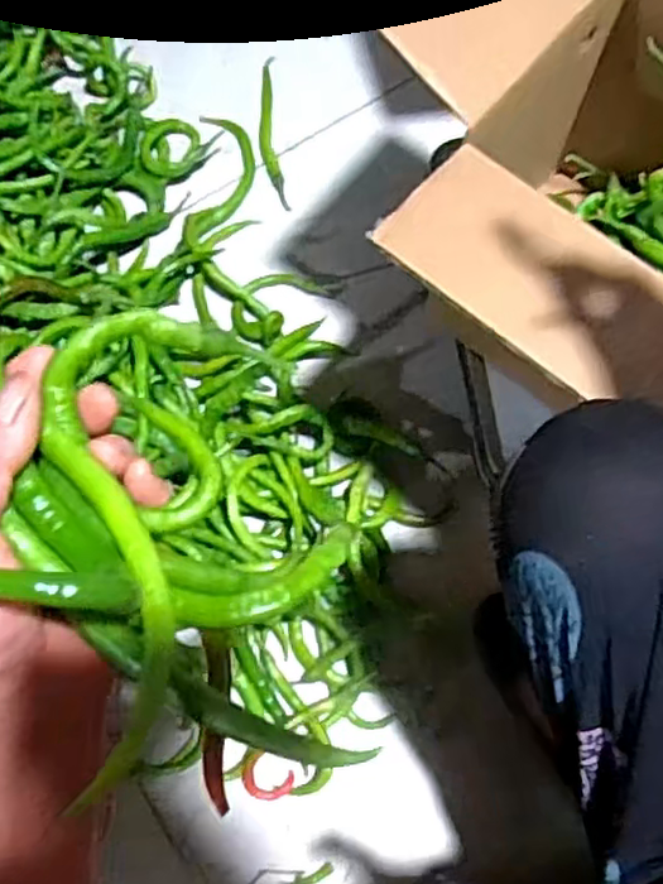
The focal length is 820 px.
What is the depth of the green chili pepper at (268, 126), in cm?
89.2
